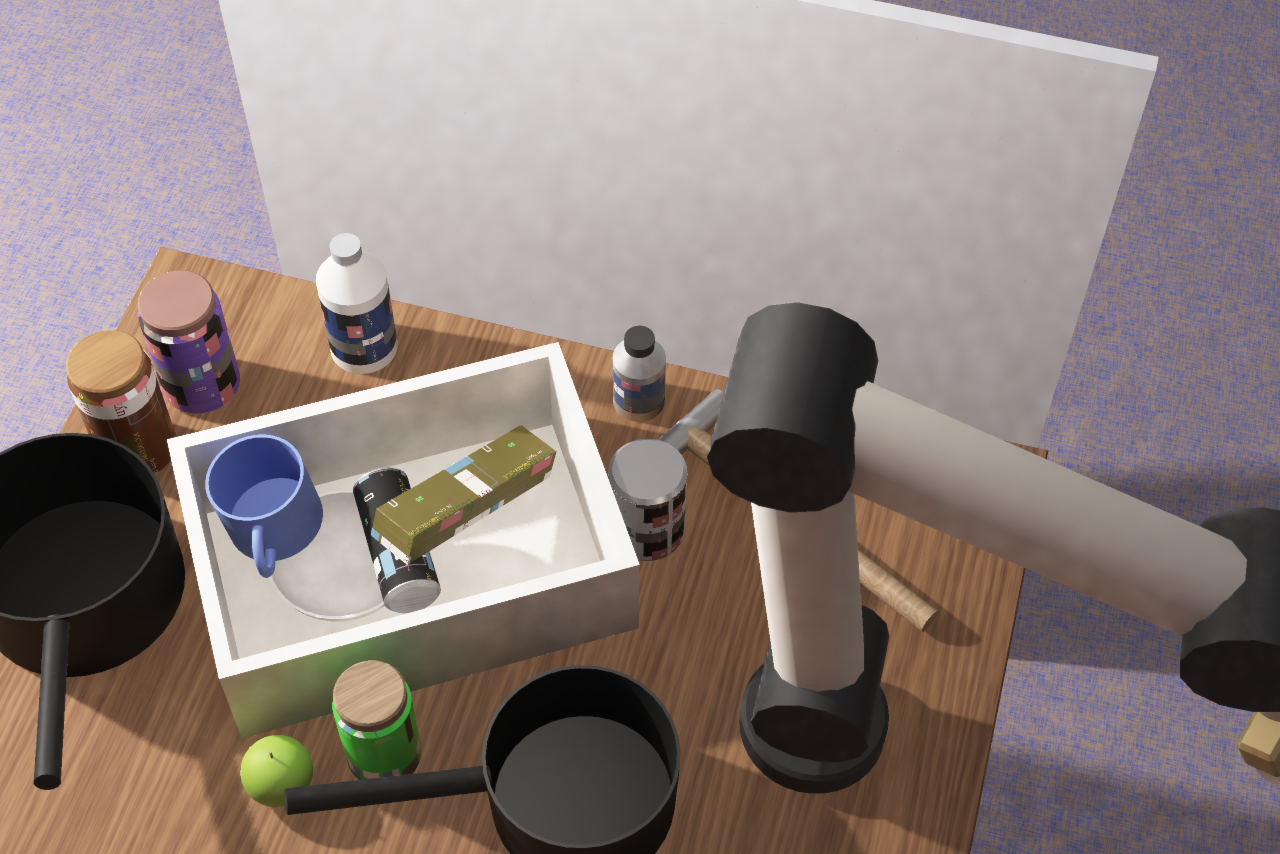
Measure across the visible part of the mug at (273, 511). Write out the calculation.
Actual size ≈ 11.8 cm
Edges: (235, 442), (296, 553)
Apparent size = √((296 − 235)² + (553 − 442)²) = 127 px
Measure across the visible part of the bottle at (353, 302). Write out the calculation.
Actual size ≈ 6.7 cm
Edges: (322, 309), (389, 296)
Apparent size = √((389 − 322)² + (309 − 296)²) = 68 px
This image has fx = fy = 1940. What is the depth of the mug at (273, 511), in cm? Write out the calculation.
Distance = focal length × actual size / apparent size = 1940 × 11.8 / 127 = 180.3 cm
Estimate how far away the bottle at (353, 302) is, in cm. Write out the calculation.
Distance = focal length × actual size / apparent size = 1940 × 6.7 / 68 = 191.1 cm
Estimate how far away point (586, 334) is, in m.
2.45
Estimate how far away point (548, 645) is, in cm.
181.3
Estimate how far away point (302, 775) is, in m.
1.71
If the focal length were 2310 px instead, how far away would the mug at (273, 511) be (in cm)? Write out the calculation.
Distance = focal length × actual size / apparent size = 2310 × 11.8 / 127 = 214.6 cm
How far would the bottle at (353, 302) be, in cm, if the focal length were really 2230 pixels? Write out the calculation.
Distance = focal length × actual size / apparent size = 2230 × 6.7 / 68 = 219.7 cm
